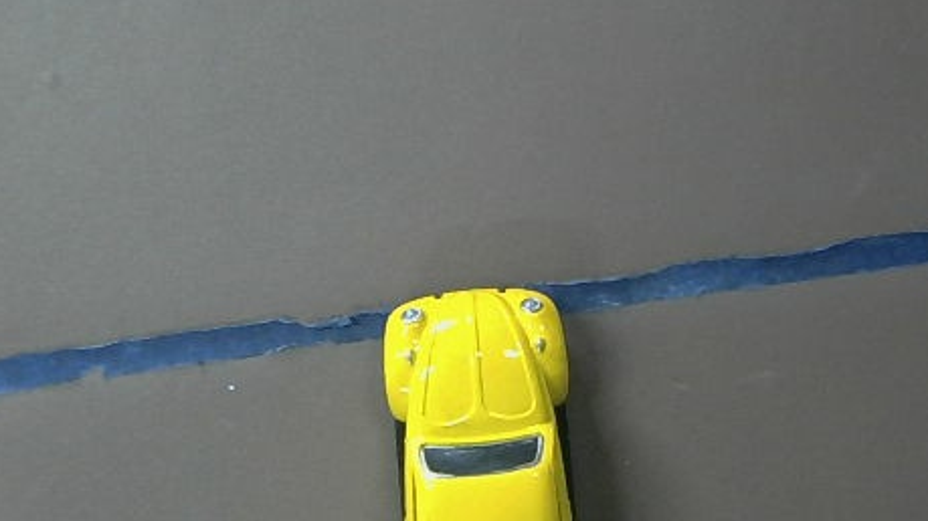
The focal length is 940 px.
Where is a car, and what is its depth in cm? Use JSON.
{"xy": [476, 358], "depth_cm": 23.4}
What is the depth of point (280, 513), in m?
0.26
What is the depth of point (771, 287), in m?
0.27
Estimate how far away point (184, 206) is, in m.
0.26
